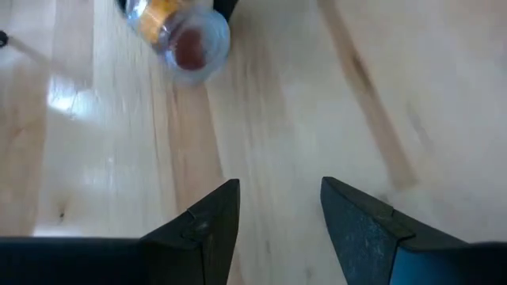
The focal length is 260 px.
Side offset from my fingertips to the spice jar at pixel <184, 28> in cm? No need to be exact.
=> left by 5
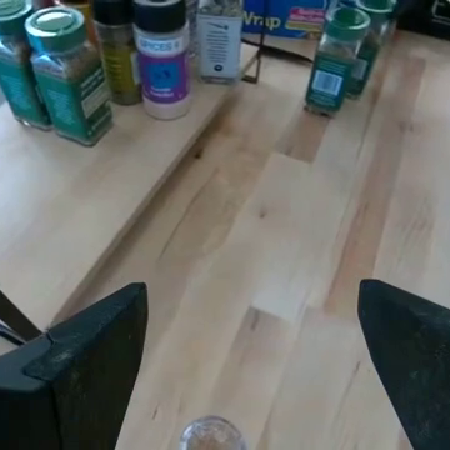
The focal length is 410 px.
Side offset from my fingertips to the green lid at pixel <54, 24> in cm? No need to be exact.
=> left by 13
